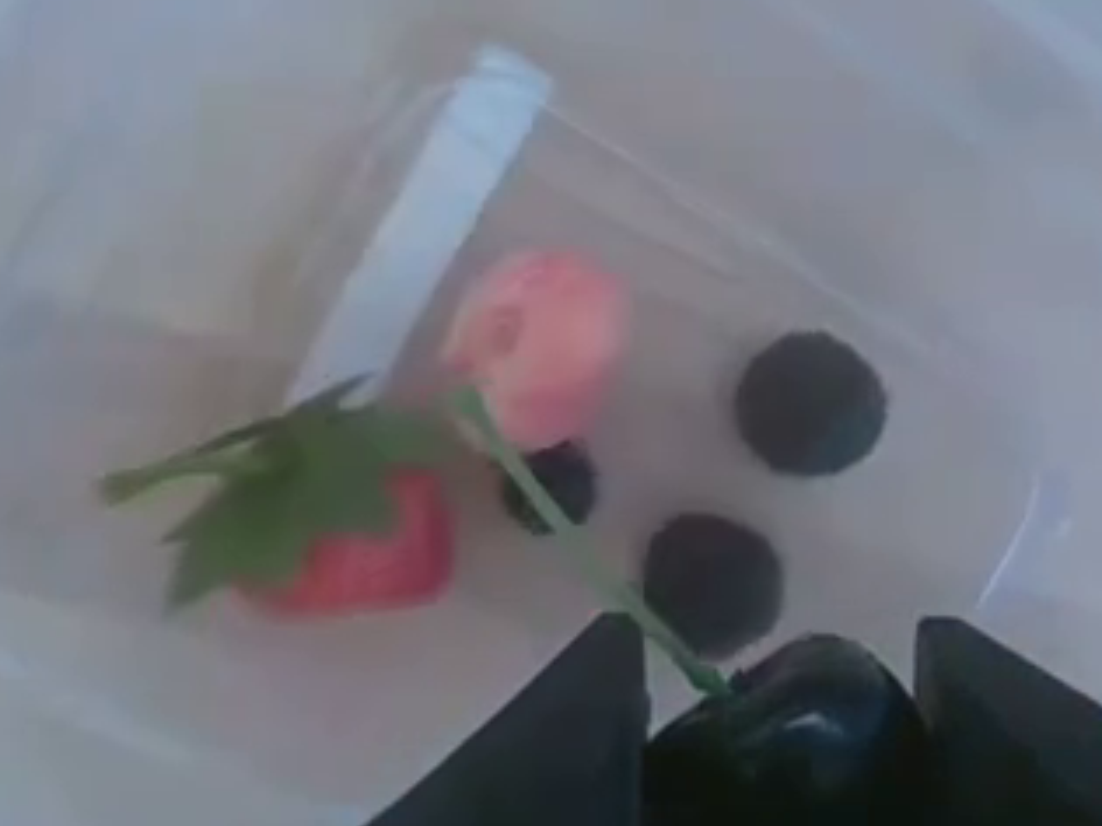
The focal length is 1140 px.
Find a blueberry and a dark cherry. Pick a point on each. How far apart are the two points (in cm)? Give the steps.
Blueberry: pixel (813, 393), depth ≈ 17.3 cm
Dark cherry: pixel (788, 768), depth ≈ 8.9 cm
Difference in the image plane ≈ 3.7 cm
Depth difference = 17.3 - 8.9 = 8.4 cm
Straight-line distance = sqrt(difference in the image plane^2 + depth difference^2) = sqrt(3.7^2 + 8.4^2) = 9.2 cm
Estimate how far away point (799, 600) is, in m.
0.196
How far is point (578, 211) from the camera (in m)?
0.180
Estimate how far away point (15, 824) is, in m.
0.183
